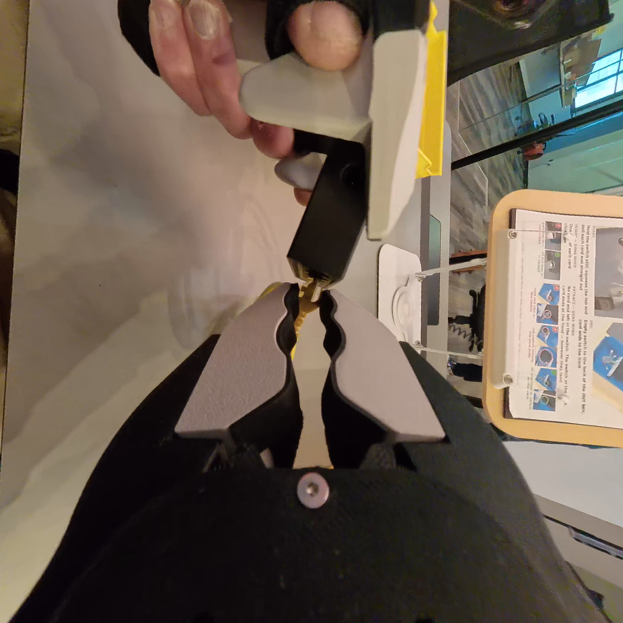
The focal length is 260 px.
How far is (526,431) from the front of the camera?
34.5 centimetres

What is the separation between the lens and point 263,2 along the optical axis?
0.117 metres

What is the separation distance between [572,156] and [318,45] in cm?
736.3

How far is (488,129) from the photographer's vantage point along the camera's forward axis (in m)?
3.722

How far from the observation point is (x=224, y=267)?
9.87 inches

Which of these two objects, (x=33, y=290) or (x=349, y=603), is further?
(x=33, y=290)

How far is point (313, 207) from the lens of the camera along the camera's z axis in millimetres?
102

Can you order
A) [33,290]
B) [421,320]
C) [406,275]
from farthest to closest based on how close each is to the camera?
[421,320] → [406,275] → [33,290]

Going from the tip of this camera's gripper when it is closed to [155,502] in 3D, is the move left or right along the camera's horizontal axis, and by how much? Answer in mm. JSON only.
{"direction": "left", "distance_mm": 29}

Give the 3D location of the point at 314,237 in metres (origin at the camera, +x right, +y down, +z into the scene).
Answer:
(0.001, -0.029, 0.102)

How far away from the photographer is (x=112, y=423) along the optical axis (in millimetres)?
190

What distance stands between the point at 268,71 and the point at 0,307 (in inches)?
9.22

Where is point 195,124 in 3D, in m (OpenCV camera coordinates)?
(-0.103, -0.166, 0.232)

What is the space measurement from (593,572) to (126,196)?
26.440 ft

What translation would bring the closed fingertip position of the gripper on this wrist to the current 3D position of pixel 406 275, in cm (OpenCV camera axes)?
(18.4, -6.1, 36.8)

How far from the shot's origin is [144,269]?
204 millimetres

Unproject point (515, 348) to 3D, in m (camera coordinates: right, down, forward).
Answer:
(0.270, 0.048, 0.346)

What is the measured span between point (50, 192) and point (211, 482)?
0.716 ft

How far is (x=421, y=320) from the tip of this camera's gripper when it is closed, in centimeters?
48.7

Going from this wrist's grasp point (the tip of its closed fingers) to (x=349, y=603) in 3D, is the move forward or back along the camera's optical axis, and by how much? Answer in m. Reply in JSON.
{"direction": "back", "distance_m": 0.106}

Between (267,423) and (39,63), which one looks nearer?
(267,423)

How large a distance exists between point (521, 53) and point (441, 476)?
1332mm

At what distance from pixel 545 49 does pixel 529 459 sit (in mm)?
6352

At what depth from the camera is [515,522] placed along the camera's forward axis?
49 mm

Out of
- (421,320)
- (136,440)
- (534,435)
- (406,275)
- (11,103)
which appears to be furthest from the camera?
(421,320)

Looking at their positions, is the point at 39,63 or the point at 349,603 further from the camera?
the point at 39,63

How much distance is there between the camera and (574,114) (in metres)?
4.732
